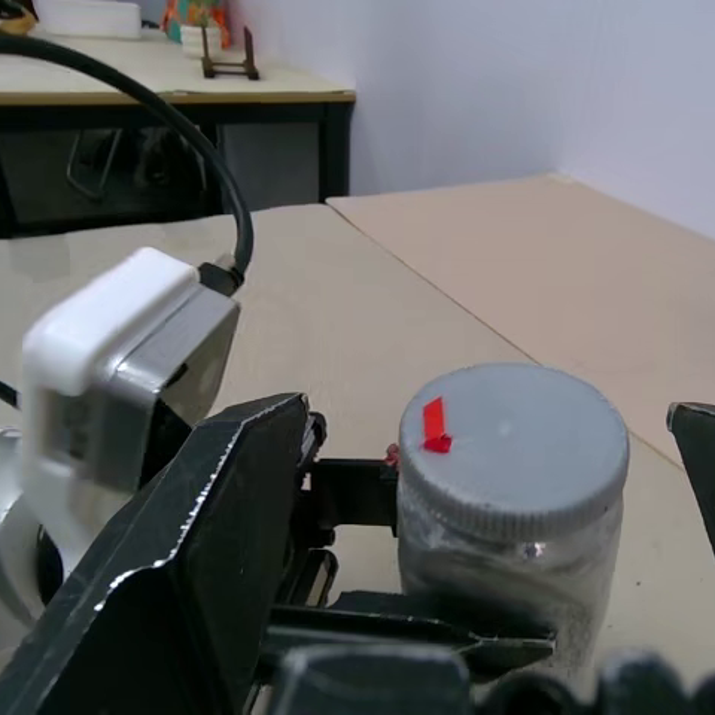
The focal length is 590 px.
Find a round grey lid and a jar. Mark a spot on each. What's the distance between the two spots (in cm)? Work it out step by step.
Round grey lid: at (532, 468), depth: about 11.5 cm
Jar: at (513, 502), depth: about 10.9 cm
Difference across the image: about 0.7 cm
Depth difference = 11.5 - 10.9 = 0.6 cm
Distance = sqrt(difference across the image^2 + depth difference^2) = sqrt(0.7^2 + 0.6^2) = 0.9 cm
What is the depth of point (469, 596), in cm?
12.1
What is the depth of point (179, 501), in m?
0.06
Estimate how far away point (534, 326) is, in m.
0.48
